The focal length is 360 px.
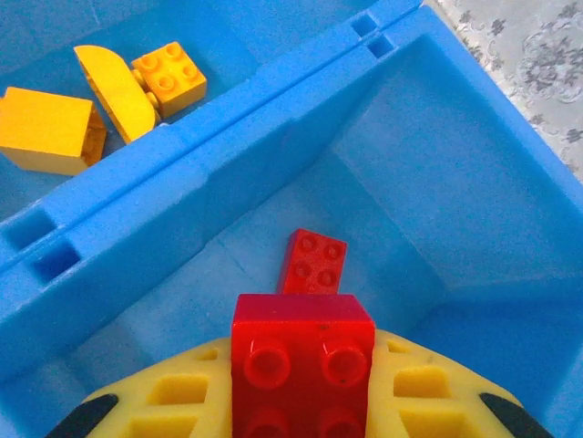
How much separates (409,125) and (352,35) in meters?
0.065

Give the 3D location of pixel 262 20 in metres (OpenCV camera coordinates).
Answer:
(-0.019, -0.126, 0.224)

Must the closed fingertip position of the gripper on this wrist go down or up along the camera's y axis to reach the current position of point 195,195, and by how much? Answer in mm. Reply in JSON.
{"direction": "up", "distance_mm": 43}

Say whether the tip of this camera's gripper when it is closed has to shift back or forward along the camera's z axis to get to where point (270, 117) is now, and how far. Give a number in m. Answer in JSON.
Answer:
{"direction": "forward", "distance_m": 0.026}

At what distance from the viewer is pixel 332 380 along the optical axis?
71mm

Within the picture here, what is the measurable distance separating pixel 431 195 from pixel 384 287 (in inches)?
2.68

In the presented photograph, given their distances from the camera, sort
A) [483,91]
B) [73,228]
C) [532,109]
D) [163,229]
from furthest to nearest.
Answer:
[532,109]
[483,91]
[163,229]
[73,228]

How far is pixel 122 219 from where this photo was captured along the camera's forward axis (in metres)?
0.099

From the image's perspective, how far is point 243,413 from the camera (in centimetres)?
7.2

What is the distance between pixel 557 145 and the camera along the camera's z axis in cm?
31.6

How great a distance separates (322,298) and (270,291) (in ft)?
0.434

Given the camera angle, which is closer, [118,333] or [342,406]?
[342,406]

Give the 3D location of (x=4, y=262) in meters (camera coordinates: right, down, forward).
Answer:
(-0.073, 0.011, 0.089)

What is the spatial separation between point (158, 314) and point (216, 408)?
150mm

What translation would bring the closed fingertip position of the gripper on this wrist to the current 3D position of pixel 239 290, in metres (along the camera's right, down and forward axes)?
(-0.033, 0.006, 0.116)

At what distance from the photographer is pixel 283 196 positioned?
0.231 meters

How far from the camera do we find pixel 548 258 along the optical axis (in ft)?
0.562

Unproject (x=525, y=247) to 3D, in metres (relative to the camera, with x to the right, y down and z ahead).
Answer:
(0.117, 0.014, 0.178)

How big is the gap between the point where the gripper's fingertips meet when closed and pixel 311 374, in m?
0.021

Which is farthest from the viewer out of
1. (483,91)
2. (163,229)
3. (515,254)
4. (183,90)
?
(183,90)

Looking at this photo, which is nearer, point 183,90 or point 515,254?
point 515,254

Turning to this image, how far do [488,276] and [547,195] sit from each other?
69mm

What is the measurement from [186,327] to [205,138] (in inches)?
4.91

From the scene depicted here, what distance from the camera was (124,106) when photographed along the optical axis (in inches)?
7.28

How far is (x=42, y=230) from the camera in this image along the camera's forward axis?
0.094 metres

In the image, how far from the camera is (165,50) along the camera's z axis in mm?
209

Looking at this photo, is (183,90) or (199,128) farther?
(183,90)
